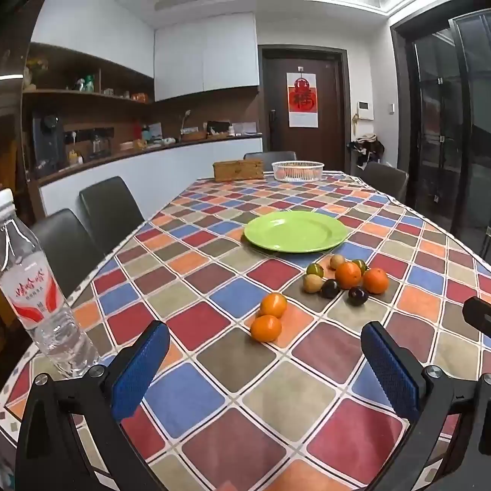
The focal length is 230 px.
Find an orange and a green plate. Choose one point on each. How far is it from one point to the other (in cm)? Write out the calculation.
Orange: pixel (266, 328), depth ≈ 24.8 cm
Green plate: pixel (279, 230), depth ≈ 51.9 cm
Difference across the image ≈ 14.0 cm
Depth difference = 51.9 − 24.8 = 27.1 cm
Total distance = √(difference across the image² + depth difference²) = √(14.0² + 27.1²) = 30.5 cm
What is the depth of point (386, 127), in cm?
184.2
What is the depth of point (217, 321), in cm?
28.8
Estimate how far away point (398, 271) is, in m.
0.362
